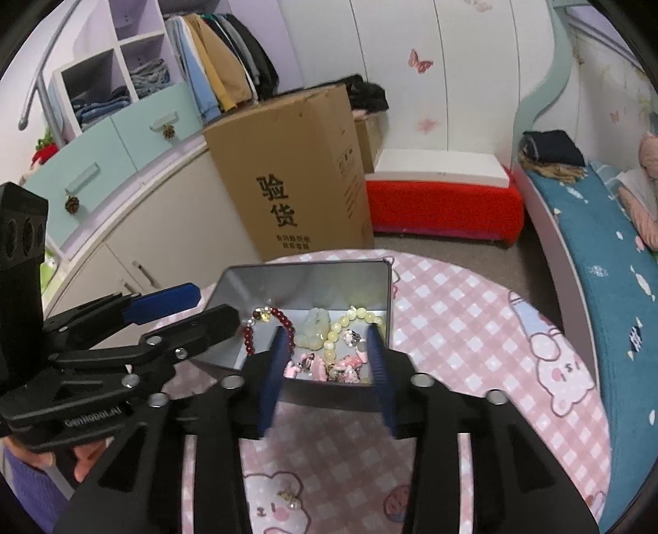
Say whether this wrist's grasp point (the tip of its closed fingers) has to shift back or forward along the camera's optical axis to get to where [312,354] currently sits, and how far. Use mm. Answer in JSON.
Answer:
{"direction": "forward", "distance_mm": 83}

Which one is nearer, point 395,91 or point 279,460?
point 279,460

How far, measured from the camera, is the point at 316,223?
35.57 inches

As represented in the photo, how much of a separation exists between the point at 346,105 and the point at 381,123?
0.502m

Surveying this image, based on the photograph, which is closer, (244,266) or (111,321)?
(111,321)

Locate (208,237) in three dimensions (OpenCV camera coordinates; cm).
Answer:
(-43.7, -13.9, 88.7)

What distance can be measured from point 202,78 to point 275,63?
1.631 feet

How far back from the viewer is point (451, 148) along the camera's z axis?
3.748 ft

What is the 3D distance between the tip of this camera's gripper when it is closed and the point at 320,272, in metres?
0.083

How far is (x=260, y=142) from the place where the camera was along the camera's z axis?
2.291 feet

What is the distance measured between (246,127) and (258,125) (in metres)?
0.045

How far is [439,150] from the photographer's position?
116.2cm

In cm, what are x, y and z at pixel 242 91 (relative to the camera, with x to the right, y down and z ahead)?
(-34.4, -76.4, 82.6)

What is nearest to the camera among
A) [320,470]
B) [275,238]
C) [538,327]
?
[320,470]

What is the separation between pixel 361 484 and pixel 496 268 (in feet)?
4.009

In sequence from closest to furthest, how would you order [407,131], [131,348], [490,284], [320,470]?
[131,348] → [320,470] → [490,284] → [407,131]

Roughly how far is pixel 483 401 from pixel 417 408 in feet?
0.075

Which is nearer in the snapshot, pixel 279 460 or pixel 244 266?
pixel 279 460

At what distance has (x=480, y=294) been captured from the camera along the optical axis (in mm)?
213

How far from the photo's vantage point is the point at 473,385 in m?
0.161

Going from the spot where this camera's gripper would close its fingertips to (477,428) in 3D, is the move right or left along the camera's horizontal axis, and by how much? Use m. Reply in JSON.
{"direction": "right", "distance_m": 0.047}

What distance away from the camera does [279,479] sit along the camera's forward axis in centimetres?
14.5

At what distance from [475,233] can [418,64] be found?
2.951ft

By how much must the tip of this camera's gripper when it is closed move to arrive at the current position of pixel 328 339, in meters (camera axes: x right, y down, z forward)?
(0.003, 0.021, 0.089)

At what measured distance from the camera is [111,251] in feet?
1.737

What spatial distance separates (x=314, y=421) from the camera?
0.176 m

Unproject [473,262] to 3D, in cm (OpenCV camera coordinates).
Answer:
(72.8, -5.4, 109.1)
